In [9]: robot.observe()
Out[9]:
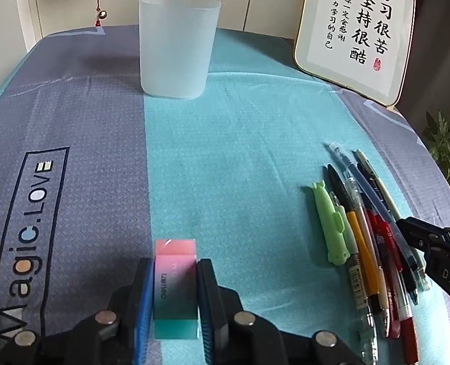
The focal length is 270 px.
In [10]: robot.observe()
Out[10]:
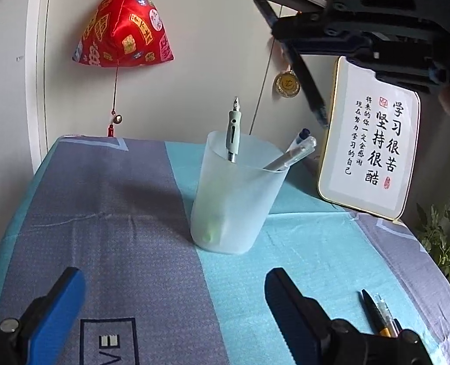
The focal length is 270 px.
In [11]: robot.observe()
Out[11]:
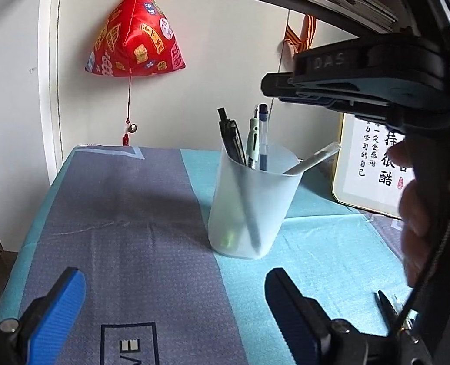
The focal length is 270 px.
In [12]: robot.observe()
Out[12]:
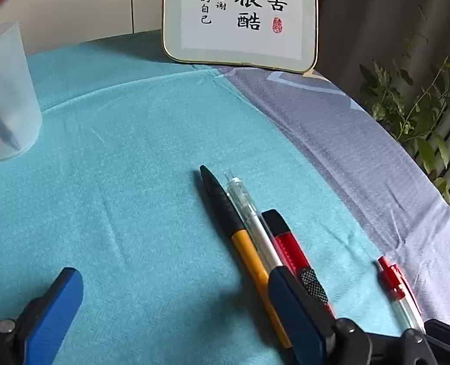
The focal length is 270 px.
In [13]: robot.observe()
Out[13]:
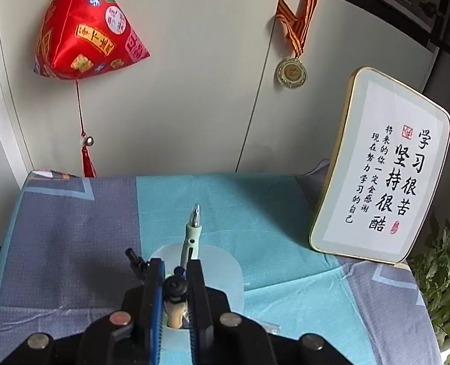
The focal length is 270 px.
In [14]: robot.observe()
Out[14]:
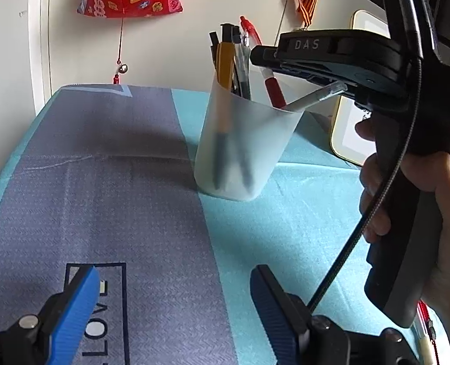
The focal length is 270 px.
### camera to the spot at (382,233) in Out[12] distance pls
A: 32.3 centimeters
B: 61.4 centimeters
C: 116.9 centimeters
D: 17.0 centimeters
D

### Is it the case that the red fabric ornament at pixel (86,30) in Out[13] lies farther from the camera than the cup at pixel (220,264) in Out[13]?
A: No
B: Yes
B

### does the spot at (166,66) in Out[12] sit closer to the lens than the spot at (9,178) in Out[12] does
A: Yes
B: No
B

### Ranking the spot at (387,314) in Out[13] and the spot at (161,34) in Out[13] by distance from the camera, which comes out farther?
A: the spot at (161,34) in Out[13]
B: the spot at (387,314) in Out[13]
A

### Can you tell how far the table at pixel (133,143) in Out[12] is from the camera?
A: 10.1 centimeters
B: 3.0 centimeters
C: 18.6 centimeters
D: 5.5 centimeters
C

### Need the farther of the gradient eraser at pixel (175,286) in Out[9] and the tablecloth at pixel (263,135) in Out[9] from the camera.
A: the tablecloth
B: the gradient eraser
A

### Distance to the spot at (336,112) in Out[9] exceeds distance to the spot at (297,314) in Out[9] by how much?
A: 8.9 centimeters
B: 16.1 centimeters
B

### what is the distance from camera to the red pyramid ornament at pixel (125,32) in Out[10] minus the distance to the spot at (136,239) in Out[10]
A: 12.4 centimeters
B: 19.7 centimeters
A

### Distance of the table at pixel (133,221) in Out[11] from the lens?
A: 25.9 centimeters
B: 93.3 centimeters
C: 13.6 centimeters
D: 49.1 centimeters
A

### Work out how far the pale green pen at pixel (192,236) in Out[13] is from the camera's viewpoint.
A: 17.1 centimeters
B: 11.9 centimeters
A

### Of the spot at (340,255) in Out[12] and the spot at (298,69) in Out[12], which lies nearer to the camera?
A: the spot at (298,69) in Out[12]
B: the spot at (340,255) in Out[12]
B

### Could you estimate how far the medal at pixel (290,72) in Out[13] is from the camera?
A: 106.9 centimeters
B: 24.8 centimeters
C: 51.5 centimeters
C

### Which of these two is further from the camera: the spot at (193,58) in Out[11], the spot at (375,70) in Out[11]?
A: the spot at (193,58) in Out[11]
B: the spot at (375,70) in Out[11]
A

